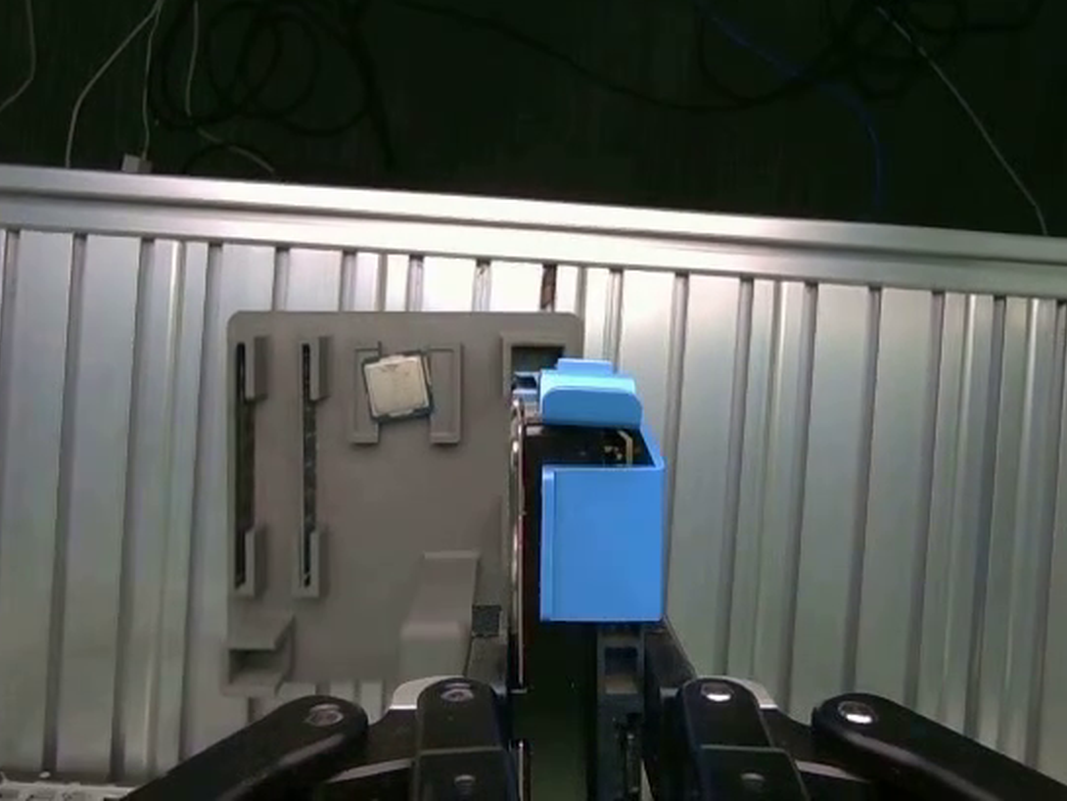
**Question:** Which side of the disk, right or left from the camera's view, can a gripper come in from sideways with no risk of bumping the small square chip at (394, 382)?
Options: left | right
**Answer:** right

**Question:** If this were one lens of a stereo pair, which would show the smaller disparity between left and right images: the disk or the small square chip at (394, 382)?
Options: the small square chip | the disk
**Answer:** the small square chip

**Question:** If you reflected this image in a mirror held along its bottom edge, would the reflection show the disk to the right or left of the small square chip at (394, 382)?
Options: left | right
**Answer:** right

